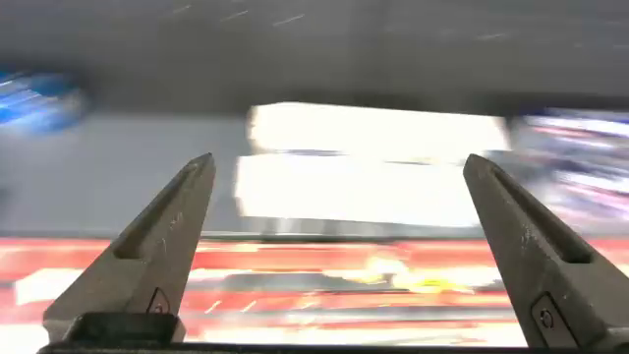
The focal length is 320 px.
depth reading for point (416, 303): 31.8 centimetres
range point (255, 300) to point (335, 41): 34.2 centimetres
point (171, 96) depth from viewpoint: 37.9 centimetres
point (319, 92) depth value: 40.8 centimetres
distance camera to point (255, 300): 30.4 centimetres
larger camera distance point (209, 266) or point (335, 41): point (335, 41)
point (413, 179) observed depth: 29.7 centimetres
